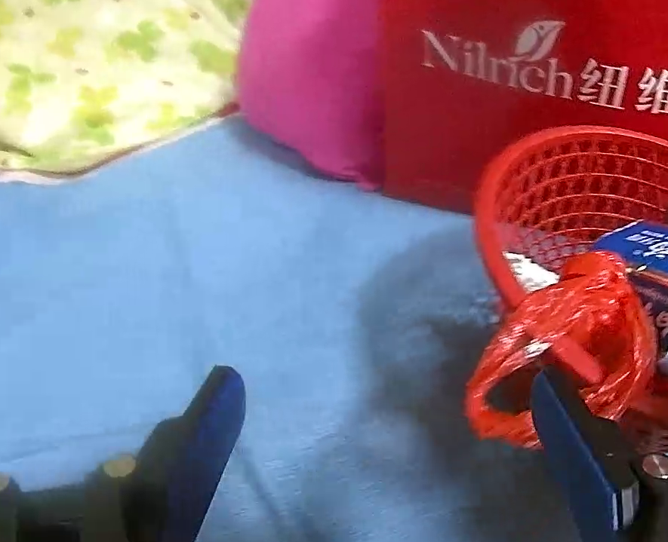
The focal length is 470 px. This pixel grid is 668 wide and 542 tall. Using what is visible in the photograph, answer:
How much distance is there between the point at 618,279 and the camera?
187 mm

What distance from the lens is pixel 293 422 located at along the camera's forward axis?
0.302 metres

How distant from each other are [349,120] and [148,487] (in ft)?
1.480

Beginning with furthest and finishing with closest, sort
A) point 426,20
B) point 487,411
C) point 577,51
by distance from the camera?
point 426,20, point 577,51, point 487,411

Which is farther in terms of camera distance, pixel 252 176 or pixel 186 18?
pixel 186 18

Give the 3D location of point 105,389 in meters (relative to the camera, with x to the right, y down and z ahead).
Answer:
(-0.191, 0.098, 0.342)

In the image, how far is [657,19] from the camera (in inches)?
8.71

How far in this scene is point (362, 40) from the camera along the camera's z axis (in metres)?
0.428

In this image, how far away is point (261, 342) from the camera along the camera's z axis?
1.177 ft

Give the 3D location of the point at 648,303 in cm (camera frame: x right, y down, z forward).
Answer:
(16.6, 1.9, 20.5)

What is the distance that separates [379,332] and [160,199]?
36.5 cm

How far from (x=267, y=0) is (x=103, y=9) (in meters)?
0.471

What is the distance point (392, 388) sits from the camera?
313 millimetres

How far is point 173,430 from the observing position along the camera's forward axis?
3.60 inches

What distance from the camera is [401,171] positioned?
0.453 meters

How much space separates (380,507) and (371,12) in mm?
434

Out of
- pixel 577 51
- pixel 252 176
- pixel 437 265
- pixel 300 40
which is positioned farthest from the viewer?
pixel 252 176

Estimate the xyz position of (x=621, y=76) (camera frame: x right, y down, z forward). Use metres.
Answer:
(0.201, -0.138, 0.261)

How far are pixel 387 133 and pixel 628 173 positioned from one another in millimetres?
227

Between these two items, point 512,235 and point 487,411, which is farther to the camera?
point 512,235

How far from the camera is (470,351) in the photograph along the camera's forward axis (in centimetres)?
32.7

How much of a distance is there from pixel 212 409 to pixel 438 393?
23.2cm

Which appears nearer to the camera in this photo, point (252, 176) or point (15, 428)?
point (15, 428)
